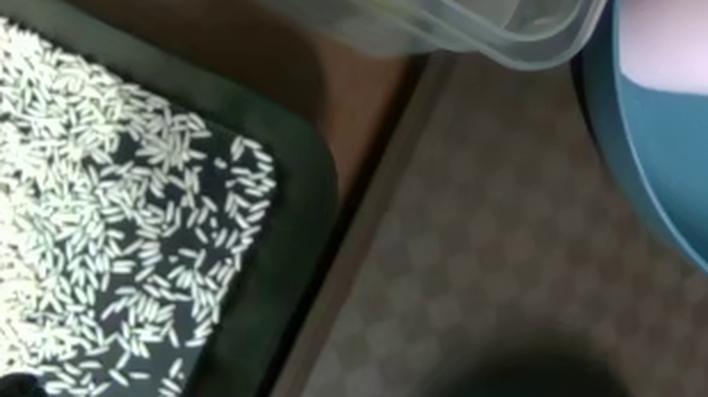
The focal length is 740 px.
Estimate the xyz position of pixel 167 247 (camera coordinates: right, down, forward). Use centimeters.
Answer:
(-6.0, 1.6, 24.8)

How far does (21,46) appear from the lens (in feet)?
0.755

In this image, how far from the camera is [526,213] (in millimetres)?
288

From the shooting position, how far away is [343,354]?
0.269 meters

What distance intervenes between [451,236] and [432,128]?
4.1 cm

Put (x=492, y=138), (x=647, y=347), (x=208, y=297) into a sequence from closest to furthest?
(x=208, y=297), (x=492, y=138), (x=647, y=347)

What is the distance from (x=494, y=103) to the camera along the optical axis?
281mm

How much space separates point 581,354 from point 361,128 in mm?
130

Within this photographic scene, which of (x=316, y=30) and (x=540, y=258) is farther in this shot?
(x=540, y=258)

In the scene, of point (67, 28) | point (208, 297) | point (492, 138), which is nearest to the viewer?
point (67, 28)

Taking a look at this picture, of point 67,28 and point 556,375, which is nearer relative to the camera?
point 67,28

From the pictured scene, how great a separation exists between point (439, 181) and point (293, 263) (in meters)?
0.062

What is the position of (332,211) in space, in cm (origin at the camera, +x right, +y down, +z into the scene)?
(-0.7, 0.4, 26.2)

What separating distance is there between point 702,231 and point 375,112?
14.9 centimetres

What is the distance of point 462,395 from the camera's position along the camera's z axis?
0.933 feet

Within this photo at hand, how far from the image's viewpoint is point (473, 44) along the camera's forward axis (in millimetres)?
178

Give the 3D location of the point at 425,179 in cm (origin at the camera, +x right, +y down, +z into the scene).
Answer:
(2.7, -0.7, 27.4)

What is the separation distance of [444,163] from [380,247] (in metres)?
0.040

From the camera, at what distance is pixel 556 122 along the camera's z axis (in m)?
0.290

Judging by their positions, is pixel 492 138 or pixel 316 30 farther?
pixel 492 138

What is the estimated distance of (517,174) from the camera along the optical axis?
0.286 meters

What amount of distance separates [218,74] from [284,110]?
0.083ft

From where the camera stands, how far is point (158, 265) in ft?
0.811
